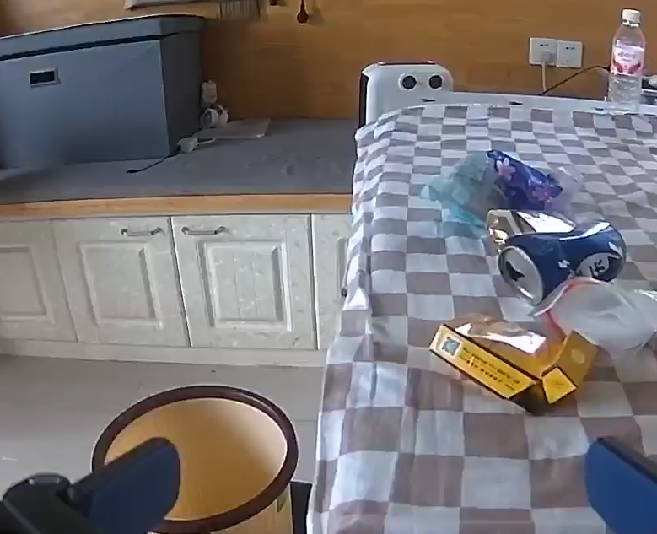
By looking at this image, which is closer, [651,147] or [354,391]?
[354,391]

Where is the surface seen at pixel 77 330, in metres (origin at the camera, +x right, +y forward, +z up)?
(-0.710, 1.669, -0.172)

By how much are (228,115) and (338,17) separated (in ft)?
1.494

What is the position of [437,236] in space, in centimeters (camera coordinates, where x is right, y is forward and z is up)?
(10.8, 61.9, 3.0)

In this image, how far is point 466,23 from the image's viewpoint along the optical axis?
174.5 cm

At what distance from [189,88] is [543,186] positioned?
1.342 meters

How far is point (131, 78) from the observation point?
1.537 metres

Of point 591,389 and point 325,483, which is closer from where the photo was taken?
point 325,483

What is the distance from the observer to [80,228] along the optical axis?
1.520 metres

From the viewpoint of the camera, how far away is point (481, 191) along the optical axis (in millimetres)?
623

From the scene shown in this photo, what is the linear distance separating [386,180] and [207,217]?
2.601 ft

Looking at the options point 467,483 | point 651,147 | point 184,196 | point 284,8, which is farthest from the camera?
point 284,8

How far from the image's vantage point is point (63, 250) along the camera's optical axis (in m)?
1.552

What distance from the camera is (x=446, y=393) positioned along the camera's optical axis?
393 mm

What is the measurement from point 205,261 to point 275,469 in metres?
0.839

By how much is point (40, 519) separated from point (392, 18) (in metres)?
1.869

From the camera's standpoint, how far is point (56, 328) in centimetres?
167.6

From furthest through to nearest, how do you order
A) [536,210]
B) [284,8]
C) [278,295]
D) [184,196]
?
[284,8], [278,295], [184,196], [536,210]

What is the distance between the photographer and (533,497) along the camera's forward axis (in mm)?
308

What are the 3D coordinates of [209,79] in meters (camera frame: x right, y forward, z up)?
(-0.376, 1.879, 0.581)

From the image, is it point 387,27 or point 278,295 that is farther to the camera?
point 387,27

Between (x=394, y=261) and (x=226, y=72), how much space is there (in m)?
1.473

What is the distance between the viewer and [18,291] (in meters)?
1.631
